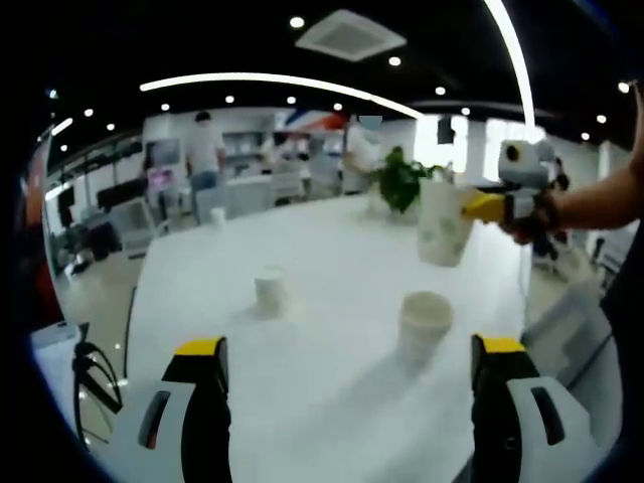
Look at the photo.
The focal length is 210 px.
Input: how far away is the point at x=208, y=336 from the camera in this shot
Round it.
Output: 31 cm
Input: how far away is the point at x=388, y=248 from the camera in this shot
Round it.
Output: 68 cm
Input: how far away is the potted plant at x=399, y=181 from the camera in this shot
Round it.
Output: 83 cm
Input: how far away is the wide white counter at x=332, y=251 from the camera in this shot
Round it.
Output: 66 cm
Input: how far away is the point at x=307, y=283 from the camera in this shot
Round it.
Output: 49 cm
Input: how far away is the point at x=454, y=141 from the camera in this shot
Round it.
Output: 177 cm
